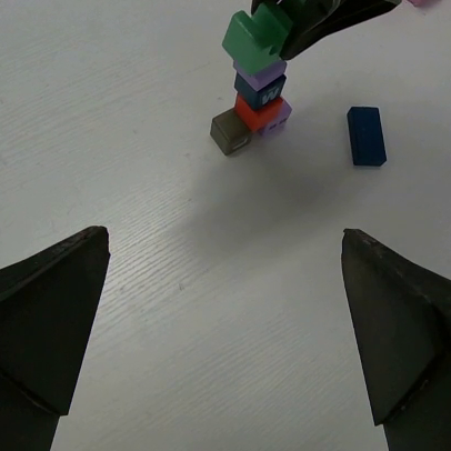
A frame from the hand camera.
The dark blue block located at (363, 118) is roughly 0.03m across.
